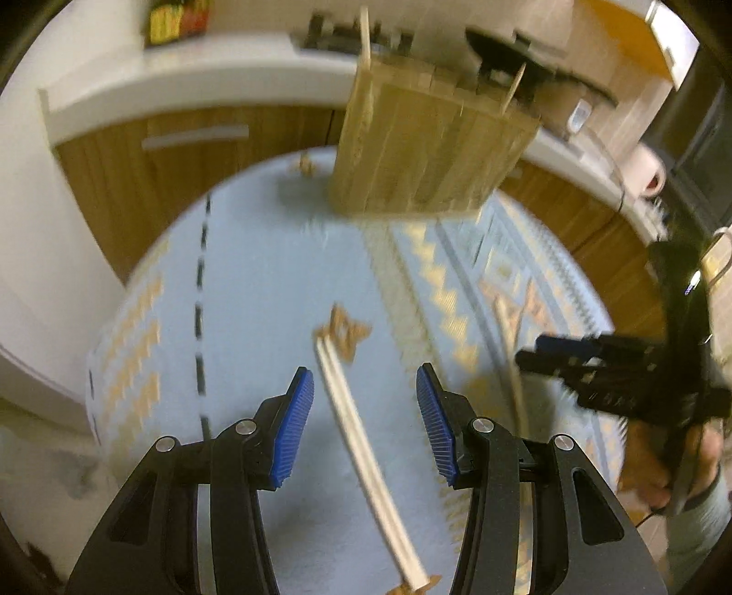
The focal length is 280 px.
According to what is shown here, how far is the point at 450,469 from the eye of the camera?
0.06 metres

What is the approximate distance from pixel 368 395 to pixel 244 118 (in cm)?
31.6

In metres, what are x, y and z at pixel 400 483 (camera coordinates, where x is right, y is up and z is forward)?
(0.022, -0.118, 0.158)

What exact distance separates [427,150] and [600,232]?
914 millimetres

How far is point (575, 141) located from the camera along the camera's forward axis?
72.6 centimetres

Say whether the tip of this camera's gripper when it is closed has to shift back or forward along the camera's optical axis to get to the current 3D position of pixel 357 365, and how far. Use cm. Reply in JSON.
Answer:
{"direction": "forward", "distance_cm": 6.1}

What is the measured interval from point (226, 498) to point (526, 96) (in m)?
0.86

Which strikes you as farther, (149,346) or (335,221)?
(335,221)

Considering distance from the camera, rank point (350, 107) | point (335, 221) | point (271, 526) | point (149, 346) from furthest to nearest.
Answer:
point (335, 221)
point (350, 107)
point (149, 346)
point (271, 526)

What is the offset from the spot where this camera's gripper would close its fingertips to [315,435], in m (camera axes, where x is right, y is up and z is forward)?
(-0.032, -0.048, 0.031)

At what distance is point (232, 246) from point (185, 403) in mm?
129

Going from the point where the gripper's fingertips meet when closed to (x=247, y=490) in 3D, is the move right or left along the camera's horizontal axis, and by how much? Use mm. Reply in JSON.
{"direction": "left", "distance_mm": 29}

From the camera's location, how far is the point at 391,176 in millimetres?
218

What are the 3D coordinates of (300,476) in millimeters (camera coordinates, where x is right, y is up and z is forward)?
(-40, -105, 146)

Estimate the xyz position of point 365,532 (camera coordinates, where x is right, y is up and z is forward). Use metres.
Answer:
(-0.001, -0.146, 0.135)

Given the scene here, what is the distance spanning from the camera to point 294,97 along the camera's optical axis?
24.1cm

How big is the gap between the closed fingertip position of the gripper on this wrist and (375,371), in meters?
0.06

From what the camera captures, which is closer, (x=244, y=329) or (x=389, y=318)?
(x=244, y=329)

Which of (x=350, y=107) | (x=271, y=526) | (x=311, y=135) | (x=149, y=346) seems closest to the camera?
(x=271, y=526)

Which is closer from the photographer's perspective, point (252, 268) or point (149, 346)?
point (149, 346)

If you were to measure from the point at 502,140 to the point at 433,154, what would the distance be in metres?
0.07

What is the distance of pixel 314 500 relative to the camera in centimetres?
14.0

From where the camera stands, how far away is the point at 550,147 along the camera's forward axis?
37.3 cm

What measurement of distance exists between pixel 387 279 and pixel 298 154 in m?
0.19

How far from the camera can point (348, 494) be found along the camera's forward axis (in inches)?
5.80

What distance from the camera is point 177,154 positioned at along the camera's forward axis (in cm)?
25.6

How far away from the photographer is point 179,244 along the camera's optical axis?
0.646 ft
